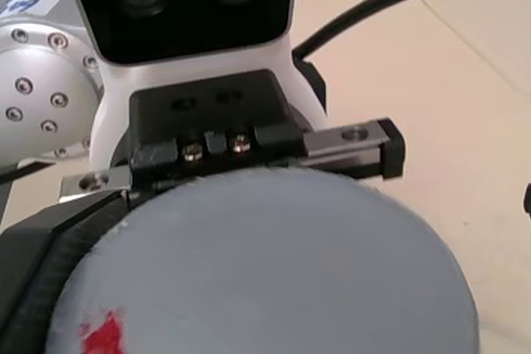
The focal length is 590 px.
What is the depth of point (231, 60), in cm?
13.6
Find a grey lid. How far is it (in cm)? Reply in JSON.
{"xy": [299, 307], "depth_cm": 6.8}
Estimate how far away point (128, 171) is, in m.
0.122
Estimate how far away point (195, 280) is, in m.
0.072
